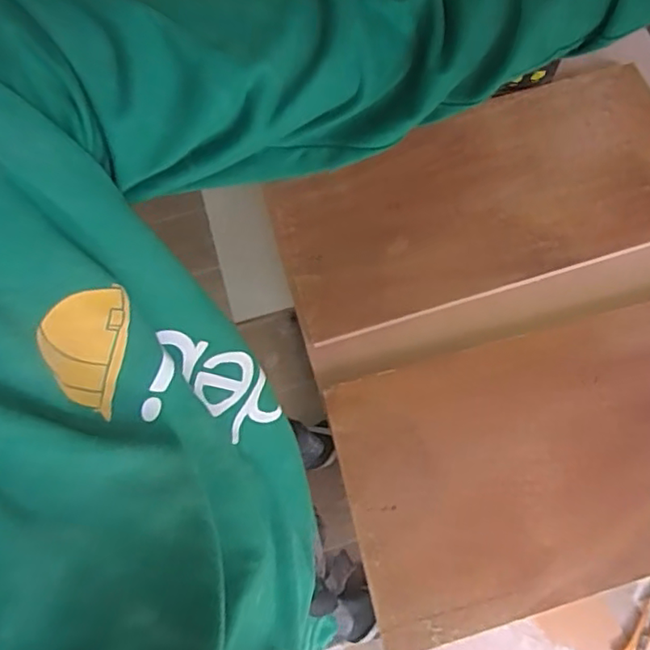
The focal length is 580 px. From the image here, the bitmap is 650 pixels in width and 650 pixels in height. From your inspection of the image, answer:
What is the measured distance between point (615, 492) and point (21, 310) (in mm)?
545

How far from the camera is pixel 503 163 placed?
69.0cm

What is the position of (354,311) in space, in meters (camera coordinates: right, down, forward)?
(0.035, -0.016, 0.651)

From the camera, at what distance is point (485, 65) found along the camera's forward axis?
0.294 meters

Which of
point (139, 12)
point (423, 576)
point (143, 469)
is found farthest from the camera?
point (423, 576)

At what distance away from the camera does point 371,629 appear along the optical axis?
1.316 meters

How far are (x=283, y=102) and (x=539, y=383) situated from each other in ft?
1.492

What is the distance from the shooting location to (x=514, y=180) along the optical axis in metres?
0.681

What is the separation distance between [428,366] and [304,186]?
0.867 ft

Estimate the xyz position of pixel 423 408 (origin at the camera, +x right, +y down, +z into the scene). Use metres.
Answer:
(0.106, 0.088, 0.624)

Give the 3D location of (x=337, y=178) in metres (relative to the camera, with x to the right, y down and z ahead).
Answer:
(0.017, -0.181, 0.701)

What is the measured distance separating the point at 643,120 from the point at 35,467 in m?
0.754

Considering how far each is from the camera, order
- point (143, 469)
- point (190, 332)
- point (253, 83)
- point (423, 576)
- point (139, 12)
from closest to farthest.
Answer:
point (139, 12), point (253, 83), point (143, 469), point (190, 332), point (423, 576)

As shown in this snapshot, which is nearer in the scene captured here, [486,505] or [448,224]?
[486,505]

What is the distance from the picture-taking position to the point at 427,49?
28.3 centimetres

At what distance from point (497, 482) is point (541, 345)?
0.499ft

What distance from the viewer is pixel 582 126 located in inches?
27.25

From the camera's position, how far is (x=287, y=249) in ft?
2.217

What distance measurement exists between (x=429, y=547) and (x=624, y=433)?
0.230m

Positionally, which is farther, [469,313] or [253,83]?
[469,313]

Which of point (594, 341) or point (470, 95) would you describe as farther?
point (594, 341)

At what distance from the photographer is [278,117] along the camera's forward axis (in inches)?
10.76

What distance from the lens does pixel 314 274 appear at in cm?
66.1
